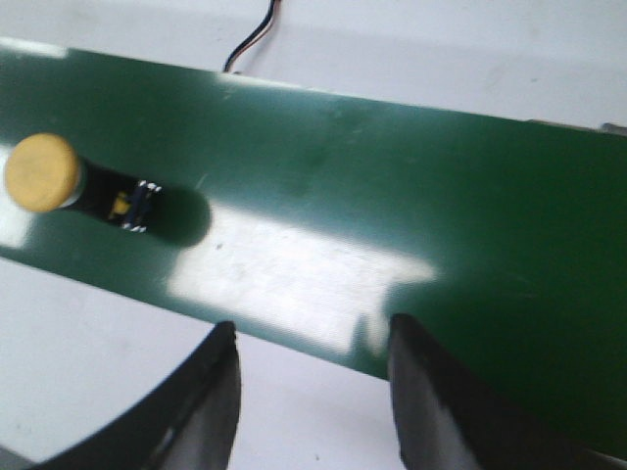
Q: What depth would a depth sensor at the camera report for the point at [626, 296]? In inches, please.
A: 9.0 inches.
Q: From the camera's point of view, which is nearer: the point at [550, 236] or the point at [260, 95]?
A: The point at [550, 236].
Q: What's the as-the-crow-flies distance from the point at [361, 453] to the point at [577, 410]? In inches, please.
A: 5.4 inches.
Q: dist the point at [626, 296] to the point at [550, 236]? In inches, please.
A: 1.7 inches.
